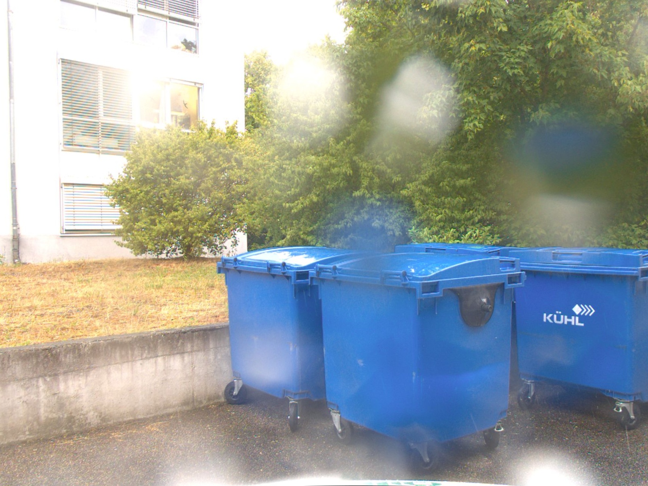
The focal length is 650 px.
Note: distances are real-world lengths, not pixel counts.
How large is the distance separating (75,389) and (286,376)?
1577mm

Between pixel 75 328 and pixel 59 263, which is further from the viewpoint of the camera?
pixel 59 263

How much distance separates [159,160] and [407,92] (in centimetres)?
654

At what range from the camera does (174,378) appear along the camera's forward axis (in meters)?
5.55

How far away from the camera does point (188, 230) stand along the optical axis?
14756 mm

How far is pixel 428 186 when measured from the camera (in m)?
9.36

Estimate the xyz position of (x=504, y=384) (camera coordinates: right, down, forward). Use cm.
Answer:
(120, 90, 429)

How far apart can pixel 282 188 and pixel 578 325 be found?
6.45 meters

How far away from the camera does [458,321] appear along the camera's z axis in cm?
404

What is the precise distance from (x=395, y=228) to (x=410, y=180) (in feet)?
3.51

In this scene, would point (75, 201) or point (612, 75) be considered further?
point (75, 201)

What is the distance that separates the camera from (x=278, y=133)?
11494 millimetres

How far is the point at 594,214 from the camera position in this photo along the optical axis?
34.3 feet

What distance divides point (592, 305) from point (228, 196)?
34.4ft

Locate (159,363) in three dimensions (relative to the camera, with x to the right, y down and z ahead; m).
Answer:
(-1.35, 0.95, 5.46)

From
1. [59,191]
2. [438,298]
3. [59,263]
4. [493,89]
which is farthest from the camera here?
[59,191]

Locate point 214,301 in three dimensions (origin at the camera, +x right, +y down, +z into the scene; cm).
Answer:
(-134, 68, 809)

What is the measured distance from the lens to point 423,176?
30.9 ft

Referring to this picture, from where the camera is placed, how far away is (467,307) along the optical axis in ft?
13.4

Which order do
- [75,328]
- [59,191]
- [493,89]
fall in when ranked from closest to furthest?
[75,328] → [493,89] → [59,191]

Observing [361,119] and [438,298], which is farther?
[361,119]

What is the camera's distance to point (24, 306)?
8.18 metres

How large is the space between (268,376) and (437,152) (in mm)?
5804
